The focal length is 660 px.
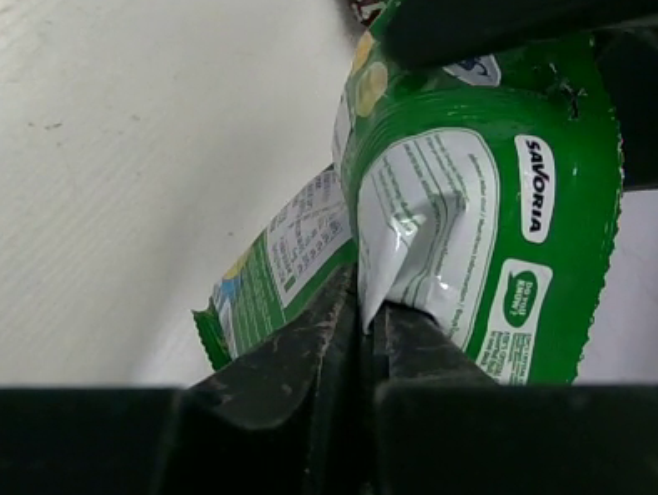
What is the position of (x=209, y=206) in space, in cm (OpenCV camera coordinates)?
(-5.4, -1.9, 30.6)

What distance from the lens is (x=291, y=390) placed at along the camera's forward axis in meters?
0.081

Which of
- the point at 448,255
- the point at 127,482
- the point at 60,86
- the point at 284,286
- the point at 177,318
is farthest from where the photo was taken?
the point at 177,318

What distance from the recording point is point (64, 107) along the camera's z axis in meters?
0.273

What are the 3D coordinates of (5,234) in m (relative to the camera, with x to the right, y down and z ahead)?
(-0.121, -0.005, 0.259)

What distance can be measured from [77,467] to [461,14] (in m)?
0.113

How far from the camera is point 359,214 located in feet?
0.412

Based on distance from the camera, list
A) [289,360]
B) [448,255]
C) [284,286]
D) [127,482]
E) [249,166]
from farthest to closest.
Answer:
[249,166] → [284,286] → [448,255] → [289,360] → [127,482]

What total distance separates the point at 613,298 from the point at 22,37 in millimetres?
421

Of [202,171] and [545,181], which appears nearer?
[545,181]

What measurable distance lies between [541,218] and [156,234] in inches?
8.06

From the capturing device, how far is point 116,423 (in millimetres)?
35

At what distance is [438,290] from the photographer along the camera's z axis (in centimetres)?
11.2

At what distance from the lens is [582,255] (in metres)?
0.126

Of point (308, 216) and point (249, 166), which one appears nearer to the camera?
point (308, 216)

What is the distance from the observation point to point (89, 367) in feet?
0.895

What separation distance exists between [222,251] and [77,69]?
9.8 cm

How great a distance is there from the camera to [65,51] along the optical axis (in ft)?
0.899

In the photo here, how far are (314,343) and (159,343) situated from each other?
206 millimetres

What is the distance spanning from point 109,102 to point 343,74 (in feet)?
0.416

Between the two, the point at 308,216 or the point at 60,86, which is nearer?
the point at 308,216

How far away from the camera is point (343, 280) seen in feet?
0.426

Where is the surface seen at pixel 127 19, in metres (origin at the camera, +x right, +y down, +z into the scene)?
(-0.087, -0.099, 0.289)
